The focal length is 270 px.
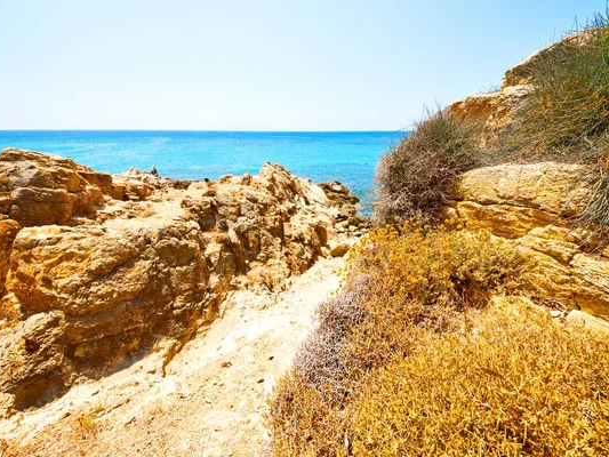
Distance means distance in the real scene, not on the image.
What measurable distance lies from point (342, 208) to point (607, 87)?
9.31m

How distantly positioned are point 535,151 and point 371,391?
4695 millimetres

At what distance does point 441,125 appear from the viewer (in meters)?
5.86

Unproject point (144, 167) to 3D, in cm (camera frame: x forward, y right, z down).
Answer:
(3063, -1839, -701)

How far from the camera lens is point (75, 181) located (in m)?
5.32

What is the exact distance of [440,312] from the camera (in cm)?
329

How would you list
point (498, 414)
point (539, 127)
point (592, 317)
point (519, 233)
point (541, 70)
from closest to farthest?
point (498, 414) → point (592, 317) → point (519, 233) → point (539, 127) → point (541, 70)

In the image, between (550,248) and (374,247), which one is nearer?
(550,248)

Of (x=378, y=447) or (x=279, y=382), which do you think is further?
(x=279, y=382)

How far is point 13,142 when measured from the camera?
63.0 m

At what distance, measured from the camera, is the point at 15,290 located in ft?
12.9

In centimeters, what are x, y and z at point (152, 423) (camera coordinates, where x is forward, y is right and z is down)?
(307, -175, 224)

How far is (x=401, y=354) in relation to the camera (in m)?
2.79

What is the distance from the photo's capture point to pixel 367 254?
183 inches

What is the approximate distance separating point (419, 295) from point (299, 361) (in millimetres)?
1746

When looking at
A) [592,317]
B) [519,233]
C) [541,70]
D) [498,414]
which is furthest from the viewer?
[541,70]

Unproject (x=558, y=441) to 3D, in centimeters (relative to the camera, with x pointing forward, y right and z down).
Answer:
(162, 145, 122)

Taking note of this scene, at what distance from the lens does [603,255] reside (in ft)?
10.3

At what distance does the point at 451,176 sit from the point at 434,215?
0.79 m

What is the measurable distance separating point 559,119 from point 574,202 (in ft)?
6.33

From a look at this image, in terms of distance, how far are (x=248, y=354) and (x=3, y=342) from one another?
3316 mm

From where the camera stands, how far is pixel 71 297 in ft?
12.6

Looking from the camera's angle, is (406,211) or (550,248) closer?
(550,248)
